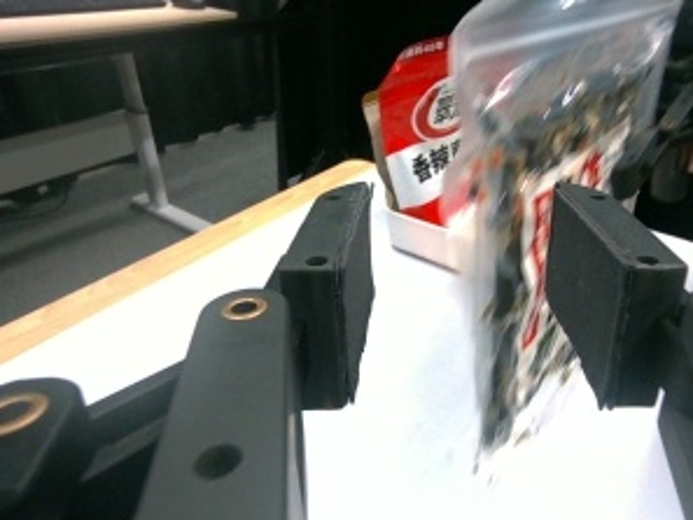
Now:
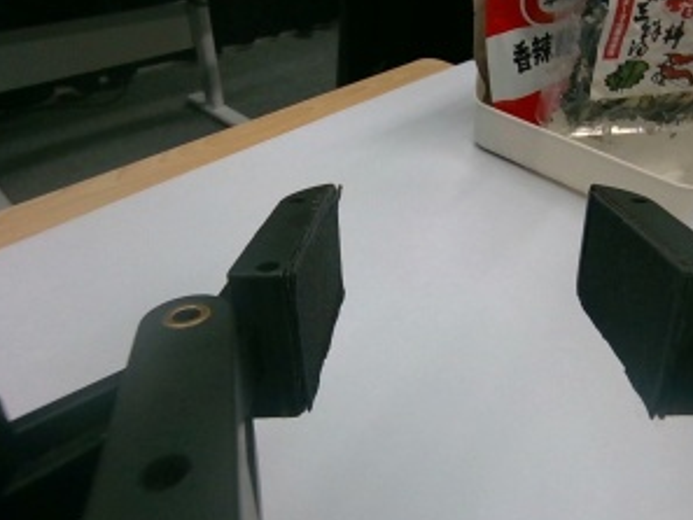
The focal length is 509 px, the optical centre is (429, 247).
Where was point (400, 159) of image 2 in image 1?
hidden
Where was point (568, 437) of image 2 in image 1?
out of view
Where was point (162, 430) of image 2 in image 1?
on the gripper
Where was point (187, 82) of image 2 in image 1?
[130, 185]
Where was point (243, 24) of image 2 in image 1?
[186, 123]
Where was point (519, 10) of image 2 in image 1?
[412, 130]
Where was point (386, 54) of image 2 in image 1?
[324, 145]
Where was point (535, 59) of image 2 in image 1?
[434, 168]
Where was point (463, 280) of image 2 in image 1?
[377, 386]
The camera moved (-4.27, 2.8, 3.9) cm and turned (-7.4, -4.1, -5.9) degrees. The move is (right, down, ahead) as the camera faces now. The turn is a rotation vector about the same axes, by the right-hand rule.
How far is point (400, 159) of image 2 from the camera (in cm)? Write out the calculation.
Match in image 1: hidden, so can't triangulate
Depth ≈ 48.0 cm
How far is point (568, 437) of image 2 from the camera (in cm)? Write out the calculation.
Match in image 1: out of view, so can't triangulate
Depth ≈ 26.8 cm
